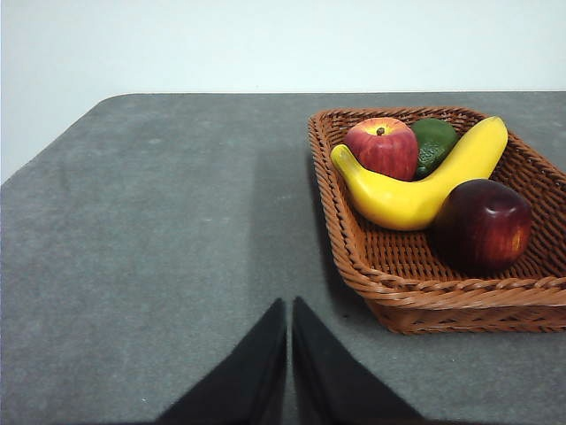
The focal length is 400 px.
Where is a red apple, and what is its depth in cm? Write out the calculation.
Pixel: (384, 145)
Opposite edges: (347, 133), (418, 155)
Apparent size = √((418 - 347)² + (155 - 133)²) = 74 px
Real size ≈ 6.5 cm
Depth = focal length × real size / apparent size = 400 × 6.5 / 74 = 35.1 cm
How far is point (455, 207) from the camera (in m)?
0.286
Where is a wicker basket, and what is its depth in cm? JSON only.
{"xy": [413, 292], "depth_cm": 20.8}
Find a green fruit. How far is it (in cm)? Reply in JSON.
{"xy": [437, 136], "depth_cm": 38.3}
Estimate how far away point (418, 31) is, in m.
0.654
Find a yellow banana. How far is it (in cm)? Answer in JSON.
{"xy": [395, 204], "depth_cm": 30.7}
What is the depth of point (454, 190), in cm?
29.7
